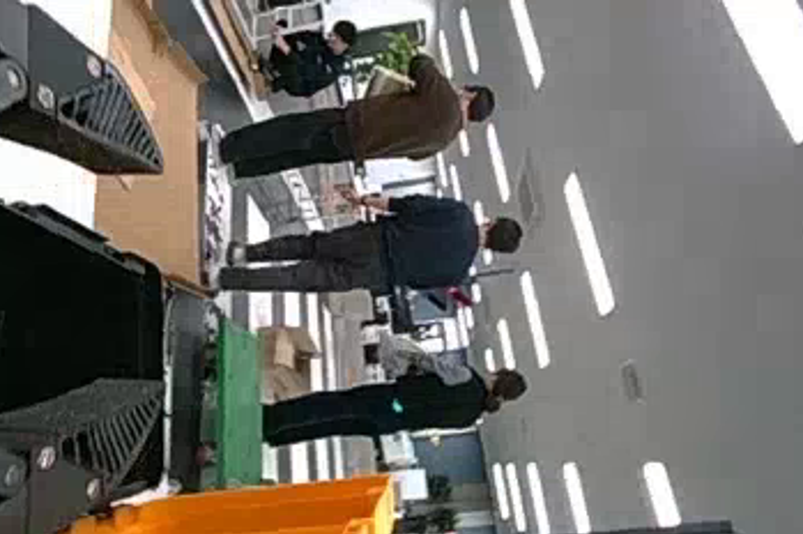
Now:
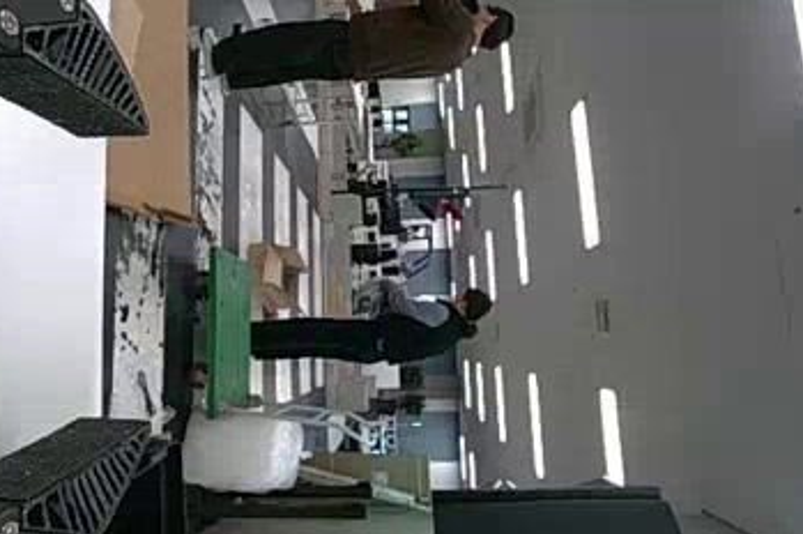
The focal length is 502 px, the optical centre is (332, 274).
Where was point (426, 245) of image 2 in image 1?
[440, 344]
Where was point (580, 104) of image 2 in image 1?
[573, 177]
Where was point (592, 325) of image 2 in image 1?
[622, 393]
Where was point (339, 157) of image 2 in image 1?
hidden
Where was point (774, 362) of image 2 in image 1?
out of view
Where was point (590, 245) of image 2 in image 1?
[604, 311]
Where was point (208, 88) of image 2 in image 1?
[216, 176]
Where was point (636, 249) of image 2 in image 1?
[652, 305]
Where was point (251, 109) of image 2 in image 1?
[258, 200]
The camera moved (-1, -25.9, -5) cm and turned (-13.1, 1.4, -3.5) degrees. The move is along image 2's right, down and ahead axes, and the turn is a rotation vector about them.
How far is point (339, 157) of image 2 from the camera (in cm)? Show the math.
In image 1: hidden, so can't triangulate
Estimated depth ≈ 774.9 cm
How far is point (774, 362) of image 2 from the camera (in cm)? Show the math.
In image 1: out of view, so can't triangulate
Estimated depth ≈ 219.9 cm
